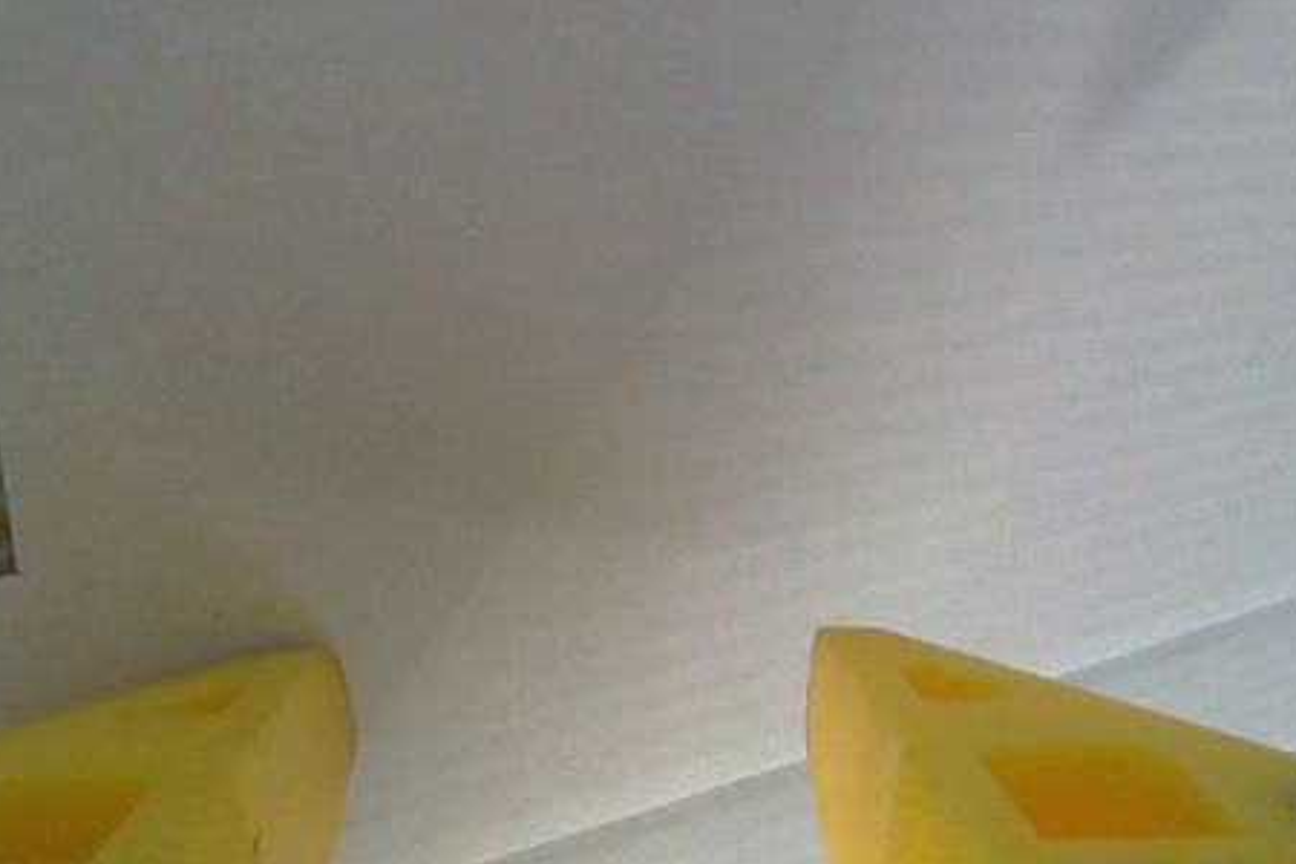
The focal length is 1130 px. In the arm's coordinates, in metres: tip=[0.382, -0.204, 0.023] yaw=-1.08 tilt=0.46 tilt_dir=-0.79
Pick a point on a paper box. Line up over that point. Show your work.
Paper box: at (617, 154)
Where the gripper would land: (529, 651)
Error right in the picture ≈ 0.007 m
Error up in the picture ≈ 0.044 m
Picture right, in the arm's axes = (cos(yaw), sin(yaw)) = (cos(-1.08), sin(-1.08)) = (0.471, -0.882)
Picture up, in the arm's axes = (-sin(yaw), cos(yaw)) = (0.882, 0.471)
Move = error right * picture right + error up * picture up = 0.007 * (0.471, -0.882) + 0.044 * (0.882, 0.471) = (0.042, 0.015) m
New position = tip + move = (0.382, -0.204) + (0.042, 0.015) = (0.424, -0.189) m
Length of the move = sqrt(0.042^2 + 0.015^2) = 0.045 m
Lined up before the move (within 0.02 m)? 0.045 >= 0.02, so no
